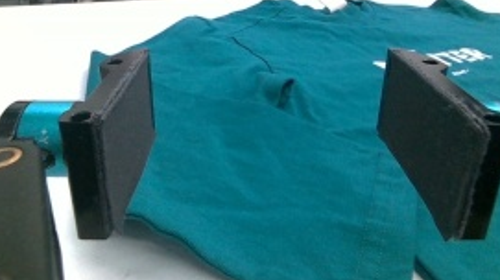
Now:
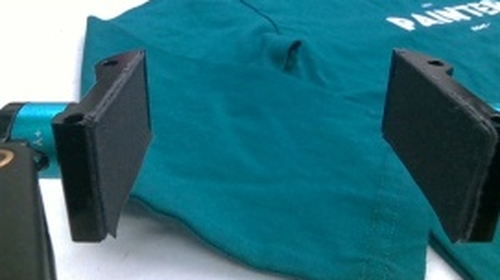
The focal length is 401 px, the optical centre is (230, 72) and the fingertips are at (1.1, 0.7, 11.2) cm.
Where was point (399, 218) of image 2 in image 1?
[386, 244]
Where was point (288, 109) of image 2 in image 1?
[282, 142]
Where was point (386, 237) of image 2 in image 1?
[374, 261]
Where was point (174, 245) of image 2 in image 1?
[173, 267]
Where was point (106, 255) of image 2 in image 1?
[107, 273]
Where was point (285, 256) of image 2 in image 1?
[279, 278]
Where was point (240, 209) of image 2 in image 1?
[237, 233]
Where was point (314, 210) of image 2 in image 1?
[307, 236]
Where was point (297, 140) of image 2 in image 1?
[290, 171]
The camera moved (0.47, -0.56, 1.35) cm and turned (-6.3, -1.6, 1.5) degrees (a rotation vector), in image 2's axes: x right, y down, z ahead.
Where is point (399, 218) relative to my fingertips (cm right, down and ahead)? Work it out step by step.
Same point in image 1: (386, 244)
Lens distortion: small
Corrected for the turn = (386, 244) rotated by (6.3, 1.6, -1.5) degrees = (396, 191)
Shift in y = 191 - 218 = -27 px
Pixels from centre = 191 - 72 = 119 px
Depth = (focal length * move down - pixels from centre * move ahead) / shift = (401 * (-0.56) - 119 * 1.35) / (-27) = (-224.56 - 160.65) / (-27) = -385.21 / (-27) = 14.3 cm
Right of the camera = (x - centre x) * depth / focal length = (399 - 230) * 14.3 / 401 = 6.0 cm
Down from the camera = (y - centre y) * depth / focal length = (218 - 72) * 14.3 / 401 = 5.2 cm
From the fingertips = (right, down, depth) - fingertips = (6.0, 5.2, 14.3) - (1.1, 0.7, 11.2) = (4.9, 4.5, 3.1) cm
Is that point where the fingertips would close? no
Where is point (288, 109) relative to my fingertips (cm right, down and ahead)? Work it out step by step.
Same point in image 1: (282, 142)
Lens distortion: small
Corrected for the turn = (282, 142) rotated by (6.3, 1.6, -1.5) degrees = (294, 96)
Shift in y = 96 - 109 = -13 px
Pixels from centre = 96 - 72 = 24 px
Depth = (focal length * move down - pixels from centre * move ahead) / shift = (401 * (-0.56) - 24 * 1.35) / (-13) = (-224.56 - 32.4) / (-13) = -256.96 / (-13) = 19.8 cm
Right of the camera = (x - centre x) * depth / focal length = (288 - 230) * 19.8 / 401 = 2.9 cm
Down from the camera = (y - centre y) * depth / focal length = (109 - 72) * 19.8 / 401 = 1.8 cm
From the fingertips = (right, down, depth) - fingertips = (2.9, 1.8, 19.8) - (1.1, 0.7, 11.2) = (1.8, 1.1, 8.6) cm
Is that point where the fingertips would close? no
